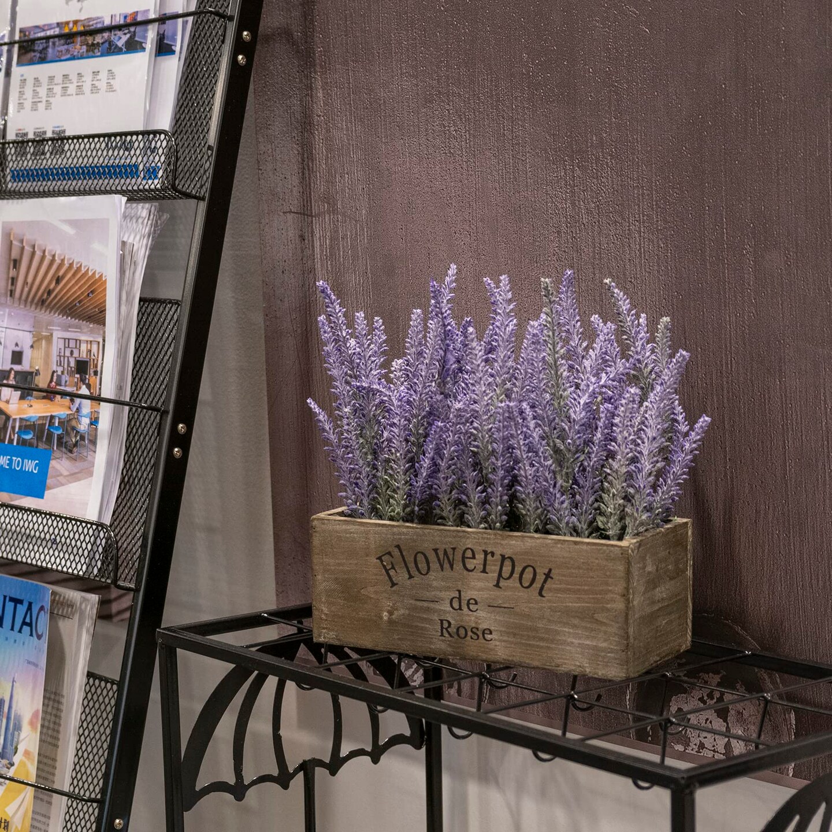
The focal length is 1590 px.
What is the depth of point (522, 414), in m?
1.067
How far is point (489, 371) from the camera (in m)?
1.091
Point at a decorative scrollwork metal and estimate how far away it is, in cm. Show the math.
Position in the image: (281, 759)
Endpoints: (182, 756), (402, 677)
Apparent size = √((402 − 182)² + (756 − 677)²) = 234 px
True size ≈ 17.8 cm
Distance from the camera = focal length × true size / apparent size = 1590 × 17.8 / 234 = 120.9 cm
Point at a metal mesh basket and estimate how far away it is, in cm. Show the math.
Position in the image: (143, 431)
Endpoints: (123, 586), (160, 301)
Apparent size = √((160 − 123)² + (586 − 301)²) = 287 px
True size ≈ 24.3 cm
Distance from the camera = focal length × true size / apparent size = 1590 × 24.3 / 287 = 134.6 cm
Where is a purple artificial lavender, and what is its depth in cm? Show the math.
Position in the image: (508, 416)
Endpoints: (308, 403), (701, 433)
Apparent size = √((701 − 308)² + (433 − 403)²) = 394 px
True size ≈ 26.9 cm
Distance from the camera = focal length × true size / apparent size = 1590 × 26.9 / 394 = 108.6 cm
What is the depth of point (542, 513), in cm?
105.8
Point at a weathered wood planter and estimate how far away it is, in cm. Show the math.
Position in the image: (502, 593)
Endpoints: (312, 579), (688, 609)
Apparent size = √((688 − 312)² + (609 − 579)²) = 377 px
True size ≈ 25.3 cm
Distance from the camera = focal length × true size / apparent size = 1590 × 25.3 / 377 = 106.7 cm
